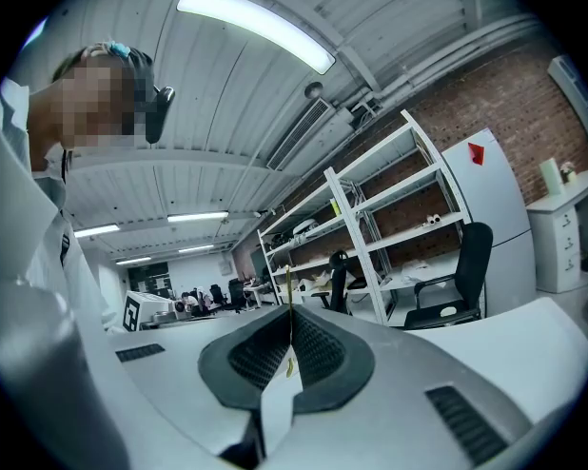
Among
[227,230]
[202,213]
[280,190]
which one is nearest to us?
[202,213]

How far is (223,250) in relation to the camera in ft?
19.058

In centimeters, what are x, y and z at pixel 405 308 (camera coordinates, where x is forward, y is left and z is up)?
(134.2, -132.3, -87.0)

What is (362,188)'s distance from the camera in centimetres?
191.5

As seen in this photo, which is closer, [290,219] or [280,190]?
[290,219]

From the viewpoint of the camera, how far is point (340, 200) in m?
1.527

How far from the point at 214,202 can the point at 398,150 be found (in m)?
3.450

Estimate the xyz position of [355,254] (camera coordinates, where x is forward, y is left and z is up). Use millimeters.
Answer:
(1514, -679, -216)

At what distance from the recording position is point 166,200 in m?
2.189

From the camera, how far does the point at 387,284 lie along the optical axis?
1.248 m

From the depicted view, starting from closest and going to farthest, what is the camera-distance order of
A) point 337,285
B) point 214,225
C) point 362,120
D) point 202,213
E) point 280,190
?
point 337,285 → point 362,120 → point 202,213 → point 280,190 → point 214,225

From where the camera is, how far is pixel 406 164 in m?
1.419

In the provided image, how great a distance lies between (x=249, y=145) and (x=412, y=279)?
2.580 m

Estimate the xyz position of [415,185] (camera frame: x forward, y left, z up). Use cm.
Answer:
(122.7, -129.7, 53.2)

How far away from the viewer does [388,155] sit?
133.9 centimetres

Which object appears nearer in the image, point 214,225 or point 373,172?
point 373,172

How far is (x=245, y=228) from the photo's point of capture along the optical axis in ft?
17.036

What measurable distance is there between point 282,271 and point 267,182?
1937 mm

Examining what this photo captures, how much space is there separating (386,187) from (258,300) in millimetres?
4604

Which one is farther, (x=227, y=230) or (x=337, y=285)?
(x=227, y=230)

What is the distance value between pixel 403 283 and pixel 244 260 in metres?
5.666

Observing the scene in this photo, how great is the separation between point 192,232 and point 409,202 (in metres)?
5.296

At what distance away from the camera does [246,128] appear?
1603 mm
